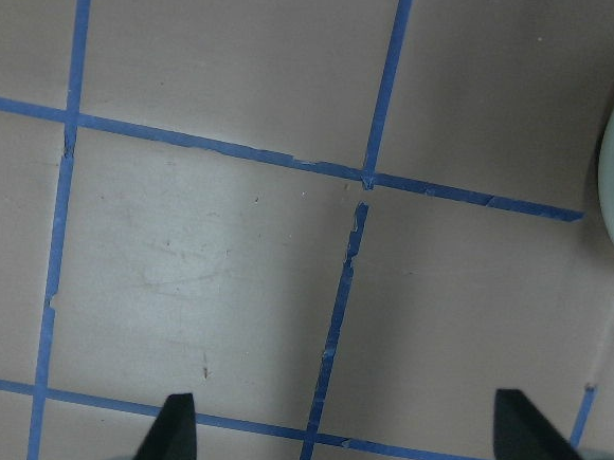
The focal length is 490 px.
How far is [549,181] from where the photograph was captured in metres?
0.403

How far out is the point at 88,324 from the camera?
412 millimetres

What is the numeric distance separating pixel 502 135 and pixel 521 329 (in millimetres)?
168

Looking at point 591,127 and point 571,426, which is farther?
point 571,426

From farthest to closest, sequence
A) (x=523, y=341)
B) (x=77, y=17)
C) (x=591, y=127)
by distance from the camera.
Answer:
(x=523, y=341)
(x=591, y=127)
(x=77, y=17)

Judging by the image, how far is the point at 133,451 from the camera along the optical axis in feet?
1.430

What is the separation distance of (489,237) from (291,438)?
24.6cm

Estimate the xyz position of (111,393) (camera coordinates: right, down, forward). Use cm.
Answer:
(-16.9, 14.2, 42.5)

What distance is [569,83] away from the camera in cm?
38.8

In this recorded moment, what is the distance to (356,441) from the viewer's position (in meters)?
0.442

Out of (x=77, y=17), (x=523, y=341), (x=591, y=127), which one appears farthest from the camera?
(x=523, y=341)

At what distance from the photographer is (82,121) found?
38.0 centimetres

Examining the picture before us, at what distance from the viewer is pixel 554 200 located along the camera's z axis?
406mm

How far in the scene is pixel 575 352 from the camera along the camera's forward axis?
0.433 m

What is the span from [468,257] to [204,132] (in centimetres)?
23.9

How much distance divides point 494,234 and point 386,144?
0.118 metres

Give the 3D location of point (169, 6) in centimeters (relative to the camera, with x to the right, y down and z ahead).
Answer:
(-10.3, -16.8, 36.7)

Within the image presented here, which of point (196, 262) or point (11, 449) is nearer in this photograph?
point (196, 262)

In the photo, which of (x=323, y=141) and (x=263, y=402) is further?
(x=263, y=402)

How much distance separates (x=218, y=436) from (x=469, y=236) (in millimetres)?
279

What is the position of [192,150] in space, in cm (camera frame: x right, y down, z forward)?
(-9.1, -6.3, 38.7)

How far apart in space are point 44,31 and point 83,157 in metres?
0.097

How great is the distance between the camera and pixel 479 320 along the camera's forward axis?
0.424 m
